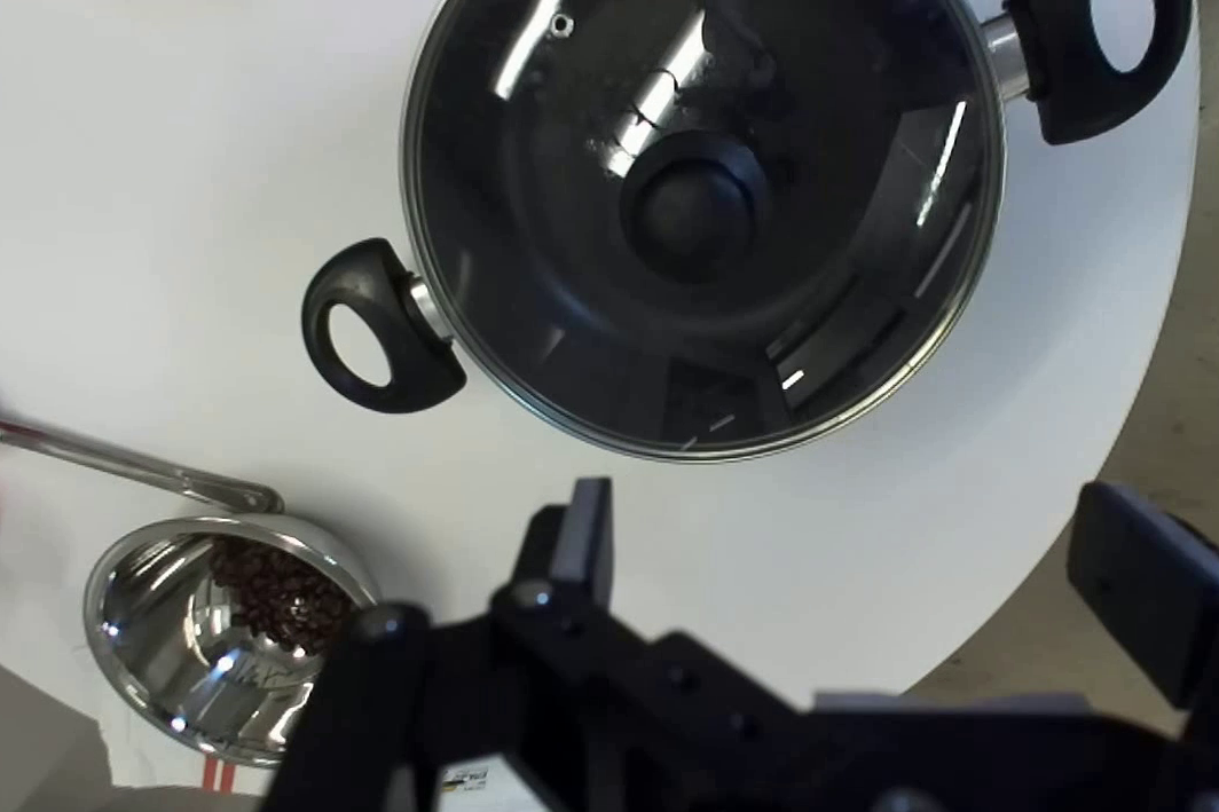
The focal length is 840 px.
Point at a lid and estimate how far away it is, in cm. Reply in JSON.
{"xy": [704, 170], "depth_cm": 30.4}
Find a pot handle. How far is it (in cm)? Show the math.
Location: (362, 282)
Edge pixels: (332, 258), (411, 411)
Size in pixels = sqrt((411 - 332)^2 + (411 - 258)^2) = 172 px
Physical size ≈ 7.7 cm
Distance = focal length * physical size / size in pixels = 840 * 7.7 / 172 = 37.6 cm
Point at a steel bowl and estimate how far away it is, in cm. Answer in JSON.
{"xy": [209, 679], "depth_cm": 55.9}
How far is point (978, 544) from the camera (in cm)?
54.2
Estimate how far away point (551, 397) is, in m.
0.405
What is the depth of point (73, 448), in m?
0.555
